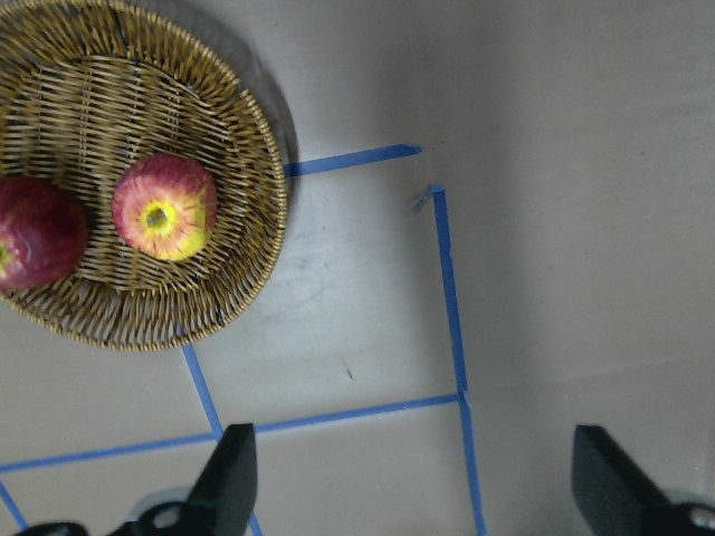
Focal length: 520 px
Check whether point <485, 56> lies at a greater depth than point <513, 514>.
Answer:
No
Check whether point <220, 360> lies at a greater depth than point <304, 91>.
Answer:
Yes
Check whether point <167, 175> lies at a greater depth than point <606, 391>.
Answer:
No
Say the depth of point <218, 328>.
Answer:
404 millimeters
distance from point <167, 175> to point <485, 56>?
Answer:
234 millimeters
